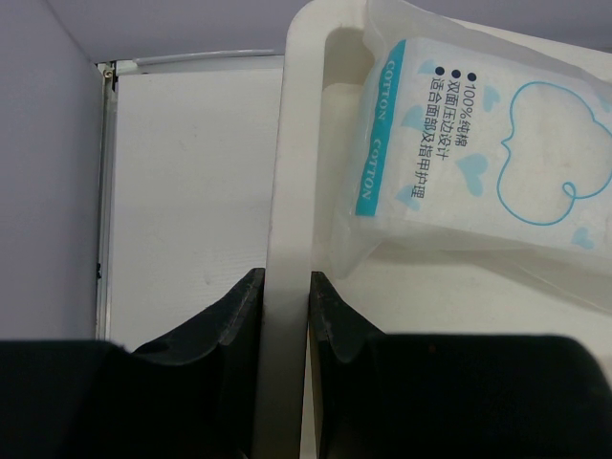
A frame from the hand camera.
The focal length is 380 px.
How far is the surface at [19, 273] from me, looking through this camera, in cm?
About 31.8 cm.

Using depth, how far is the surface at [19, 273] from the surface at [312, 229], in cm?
About 31.8 cm.

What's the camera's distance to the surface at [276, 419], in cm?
About 10.9 cm.

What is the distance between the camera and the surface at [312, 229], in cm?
About 12.1 cm.

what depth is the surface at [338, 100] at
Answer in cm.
About 16.5 cm.

